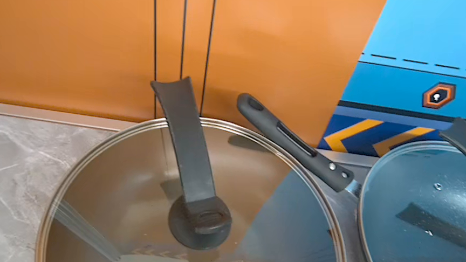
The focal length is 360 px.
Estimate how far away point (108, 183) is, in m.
0.43
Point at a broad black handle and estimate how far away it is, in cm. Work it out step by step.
Pixel: (253, 110)
Edges: (237, 100), (348, 185)
Apparent size = √((348 − 237)² + (185 − 100)²) = 140 px
Actual size ≈ 16.6 cm
Distance from the camera = focal length × actual size ÷ apparent size = 360 × 16.6 ÷ 140 = 42.7 cm
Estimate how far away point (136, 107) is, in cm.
57.9
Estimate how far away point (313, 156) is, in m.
0.45
